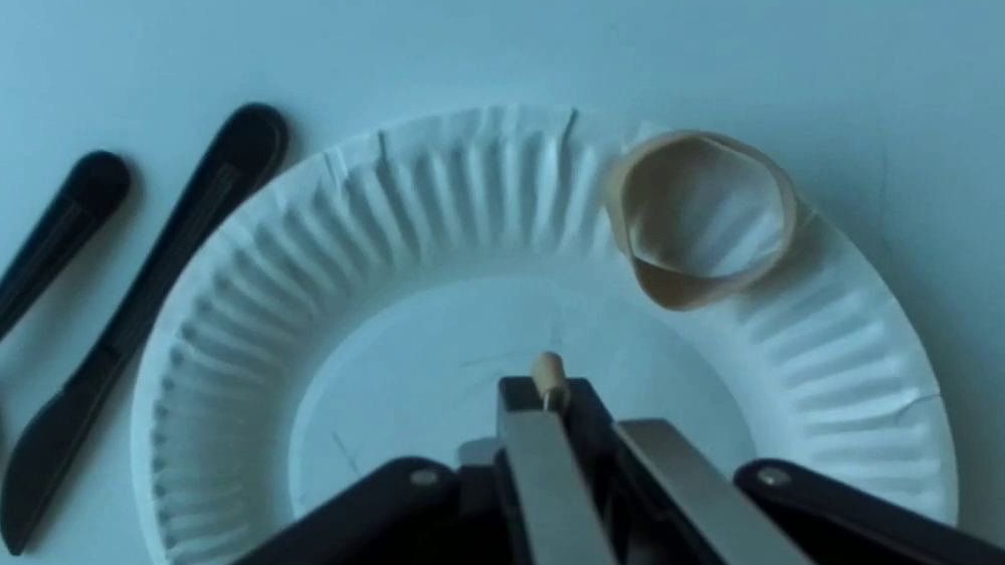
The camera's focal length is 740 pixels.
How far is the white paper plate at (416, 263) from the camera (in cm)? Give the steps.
Physical size ≈ 20.0 cm
Edges: (140, 369), (893, 299)
Size in the image = sqrt((893 - 140)^2 + (369 - 299)^2) = 756 px
Depth = focal length * physical size / size in the image = 740 * 20.0 / 756 = 19.6 cm
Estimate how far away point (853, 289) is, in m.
0.183
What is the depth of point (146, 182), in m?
0.215
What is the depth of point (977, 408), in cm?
19.2
